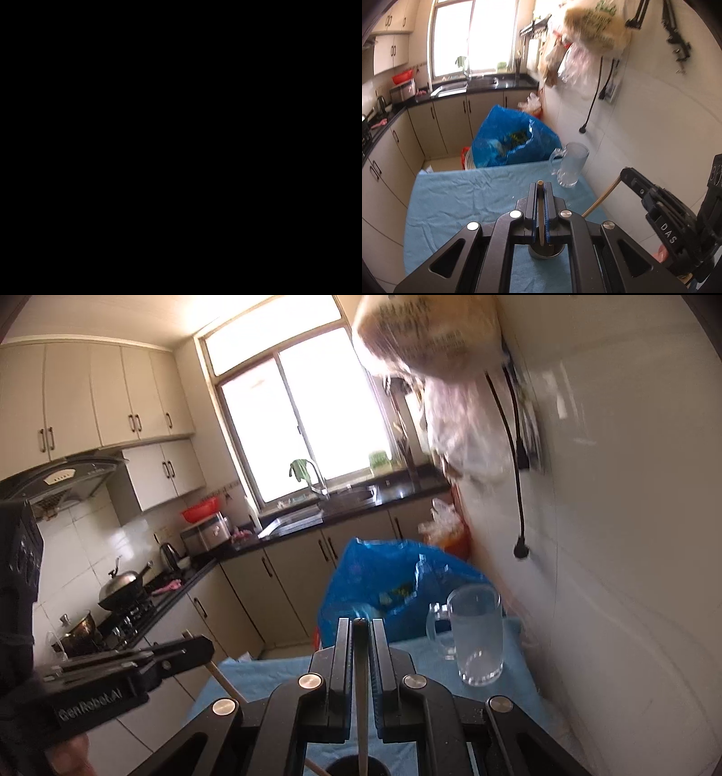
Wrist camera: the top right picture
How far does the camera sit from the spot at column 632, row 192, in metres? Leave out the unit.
0.420
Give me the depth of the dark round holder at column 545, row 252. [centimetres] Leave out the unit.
25.5
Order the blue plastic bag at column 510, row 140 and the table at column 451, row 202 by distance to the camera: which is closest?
table
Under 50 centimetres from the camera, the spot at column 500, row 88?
No.
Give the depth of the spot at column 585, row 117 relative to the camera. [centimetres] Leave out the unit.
65.7
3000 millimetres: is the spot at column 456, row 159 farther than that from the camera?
No.
